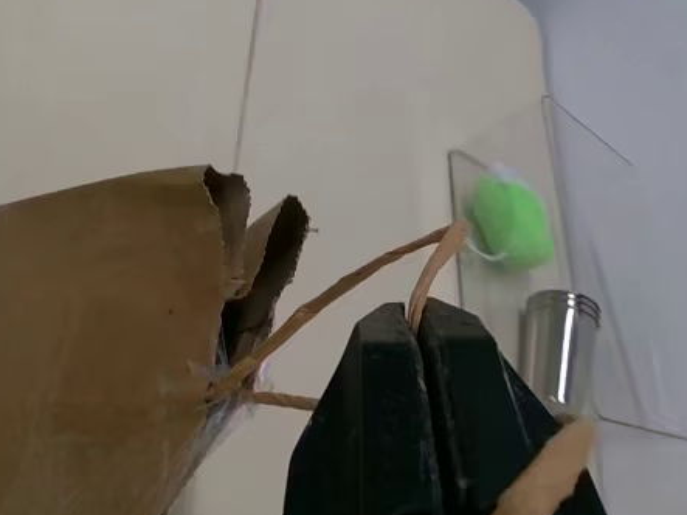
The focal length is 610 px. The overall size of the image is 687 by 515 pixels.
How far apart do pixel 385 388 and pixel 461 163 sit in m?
0.464

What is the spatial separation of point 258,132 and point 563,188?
0.372 metres

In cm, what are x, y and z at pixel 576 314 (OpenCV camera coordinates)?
(18.3, 4.5, 48.1)

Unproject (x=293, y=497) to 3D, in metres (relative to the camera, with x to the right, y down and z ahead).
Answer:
(-0.005, 0.024, 0.062)

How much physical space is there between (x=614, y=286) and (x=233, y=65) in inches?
15.24

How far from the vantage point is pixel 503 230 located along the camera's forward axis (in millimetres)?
467

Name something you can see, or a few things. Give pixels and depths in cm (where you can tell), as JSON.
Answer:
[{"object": "bag", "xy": [44, 404]}, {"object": "clear tray", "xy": [627, 371]}, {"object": "green ball", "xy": [510, 221], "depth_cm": 47.2}]

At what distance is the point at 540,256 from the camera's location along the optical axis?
49.9 cm

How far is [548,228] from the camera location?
52.1cm

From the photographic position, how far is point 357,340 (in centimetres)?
7.6

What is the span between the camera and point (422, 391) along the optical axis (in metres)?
0.068

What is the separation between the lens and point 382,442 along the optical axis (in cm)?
6.2

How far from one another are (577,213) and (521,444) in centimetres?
58.5

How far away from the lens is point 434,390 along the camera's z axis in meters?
0.070

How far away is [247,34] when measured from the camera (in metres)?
0.392
